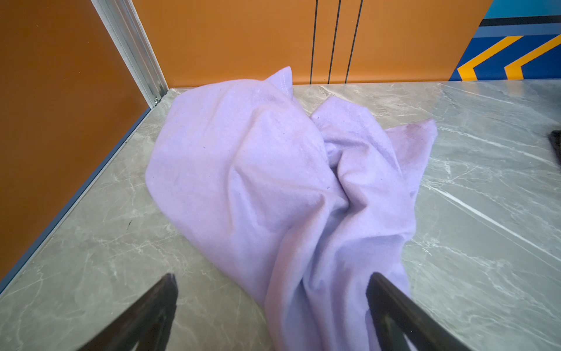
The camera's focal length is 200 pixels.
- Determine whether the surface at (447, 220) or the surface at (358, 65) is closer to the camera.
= surface at (447, 220)
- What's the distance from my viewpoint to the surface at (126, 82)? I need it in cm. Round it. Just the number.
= 38
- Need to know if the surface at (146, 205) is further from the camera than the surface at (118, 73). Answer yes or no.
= No
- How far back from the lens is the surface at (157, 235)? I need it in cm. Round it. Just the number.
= 20
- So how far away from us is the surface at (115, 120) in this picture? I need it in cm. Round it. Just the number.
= 36
